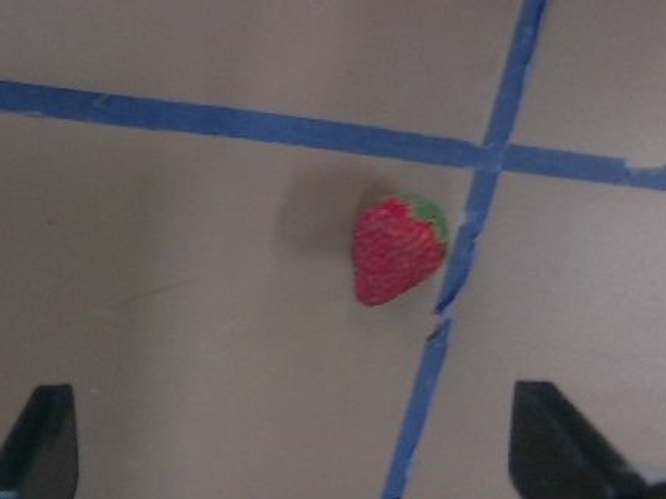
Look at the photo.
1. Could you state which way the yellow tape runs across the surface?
The tape is blue, and its strips run in two crossing directions.
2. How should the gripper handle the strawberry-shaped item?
It should close gently around the sides of the item to avoid crushing it.
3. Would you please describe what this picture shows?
The picture shows a red strawberry with a green top on a plain, dull surface marked with crossing strips of blue tape, with two dark gripper fingers at the lower edges.
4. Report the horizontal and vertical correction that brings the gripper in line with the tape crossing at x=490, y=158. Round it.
To line the gripper up with the tape crossing at x=490, y=158, it should move 8 cm to the right and 4 cm up.
